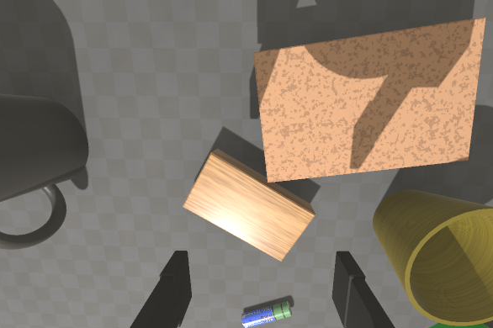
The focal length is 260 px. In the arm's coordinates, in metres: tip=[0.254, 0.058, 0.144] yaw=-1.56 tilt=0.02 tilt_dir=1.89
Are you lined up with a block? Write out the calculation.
Block: at (248, 205)
Where the gripper would land: (263, 208)
Offset right in the image ≈ -0.012 m
Offset up in the image ≈ 0.002 m
Image right, in the arm's axes = (cos(yaw), sin(yaw)) = (cos(-1.56), sin(-1.56)) = (0.011, -1.000)
Image up, in the arm's axes = (-sin(yaw), cos(yaw)) = (1.000, 0.011)
Move = offset right × image right + offset up × image up = -0.012 × (0.011, -1.000) + 0.002 × (1.000, 0.011) = (0.002, 0.012) m
New position = tip + move = (0.254, 0.058) + (0.002, 0.012) = (0.256, 0.070) m
Distance to move = √(0.002² + 0.012²) = 0.012 m
Lined up (within 0.02 m)? 0.012 < 0.02, so yes
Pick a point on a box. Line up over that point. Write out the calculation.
Box: at (369, 101)
Where the gripper would land: (263, 208)
Offset right in the image ≈ 0.067 m
Offset up in the image ≈ 0.078 m
Image right, in the arm's axes = (cos(yaw), sin(yaw)) = (cos(-1.56), sin(-1.56)) = (0.011, -1.000)
Image up, in the arm's axes = (-sin(yaw), cos(yaw)) = (1.000, 0.011)
Move = offset right × image right + offset up × image up = 0.067 × (0.011, -1.000) + 0.078 × (1.000, 0.011) = (0.079, -0.066) m
New position = tip + move = (0.254, 0.058) + (0.079, -0.066) = (0.333, -0.008) m
Distance to move = √(0.079² + (-0.066)²) = 0.103 m
Lined up to begin with (within 0.02 m)? 0.103 ≥ 0.02, so no
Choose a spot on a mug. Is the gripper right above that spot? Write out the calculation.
Mug: at (29, 159)
Where the gripper would land: (263, 208)
Offset right in the image ≈ -0.154 m
Offset up in the image ≈ 0.045 m
Image right, in the arm's axes = (cos(yaw), sin(yaw)) = (cos(-1.56), sin(-1.56)) = (0.011, -1.000)
Image up, in the arm's axes = (-sin(yaw), cos(yaw)) = (1.000, 0.011)
Move = offset right × image right + offset up × image up = -0.154 × (0.011, -1.000) + 0.045 × (1.000, 0.011) = (0.043, 0.154) m
New position = tip + move = (0.254, 0.058) + (0.043, 0.154) = (0.297, 0.212) m
Distance to move = √(0.043² + 0.154²) = 0.160 m
Lined up (within 0.02 m)? 0.160 ≥ 0.02, so no
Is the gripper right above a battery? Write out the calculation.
Battery: at (266, 314)
Where the gripper would land: (263, 208)
Offset right in the image ≈ 0.003 m
Offset up in the image ≈ -0.119 m
Image right, in the arm's axes = (cos(yaw), sin(yaw)) = (cos(-1.56), sin(-1.56)) = (0.011, -1.000)
Image up, in the arm's axes = (-sin(yaw), cos(yaw)) = (1.000, 0.011)
Move = offset right × image right + offset up × image up = 0.003 × (0.011, -1.000) + (-0.119) × (1.000, 0.011) = (-0.119, -0.004) m
New position = tip + move = (0.254, 0.058) + (-0.119, -0.004) = (0.135, 0.054) m
Distance to move = √((-0.119)² + (-0.004)²) = 0.119 m
Lined up (within 0.02 m)? 0.119 ≥ 0.02, so no
